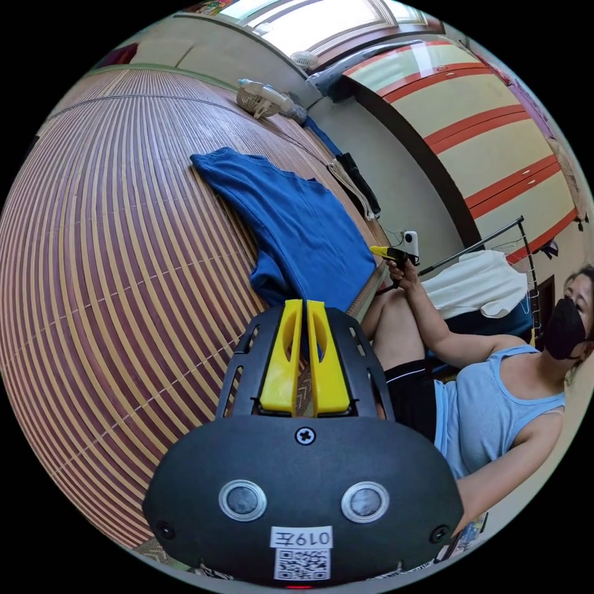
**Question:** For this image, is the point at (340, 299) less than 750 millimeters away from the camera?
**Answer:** Yes.

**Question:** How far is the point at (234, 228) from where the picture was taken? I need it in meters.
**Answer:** Roughly 0.284 meters.

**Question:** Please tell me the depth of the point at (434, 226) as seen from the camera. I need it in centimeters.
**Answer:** About 186.6 centimeters from the camera.

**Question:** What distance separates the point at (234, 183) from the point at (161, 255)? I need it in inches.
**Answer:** 8.2 inches

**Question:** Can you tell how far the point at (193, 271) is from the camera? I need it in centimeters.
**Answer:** 20.4 centimeters from the camera.

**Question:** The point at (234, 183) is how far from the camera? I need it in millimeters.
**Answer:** 279 millimeters, roughly.

